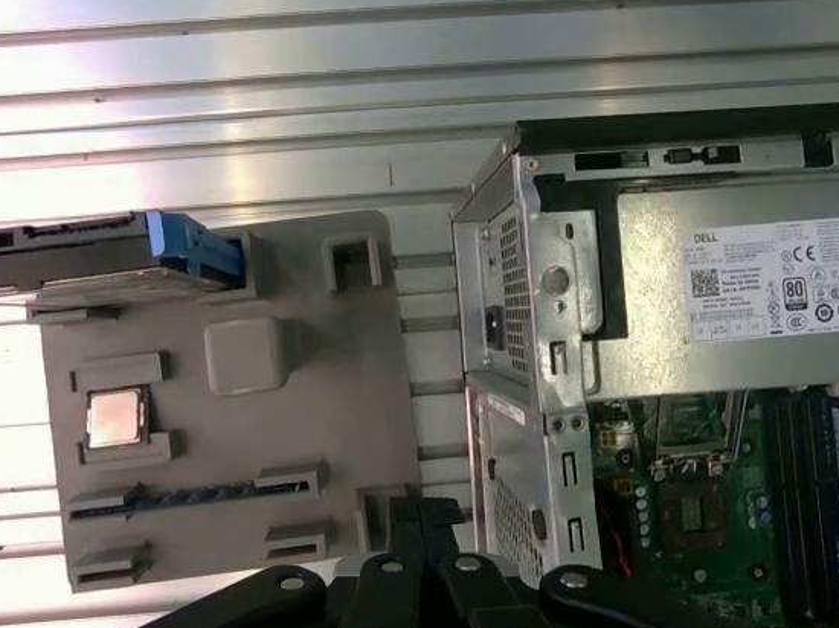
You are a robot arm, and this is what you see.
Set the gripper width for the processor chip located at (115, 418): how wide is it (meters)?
0.034 meters
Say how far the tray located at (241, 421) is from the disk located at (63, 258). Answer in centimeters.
17.4 centimeters
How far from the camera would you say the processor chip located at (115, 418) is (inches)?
14.0 inches
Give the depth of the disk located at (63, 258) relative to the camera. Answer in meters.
0.220 meters
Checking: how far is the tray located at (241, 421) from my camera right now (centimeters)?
36.6 centimeters
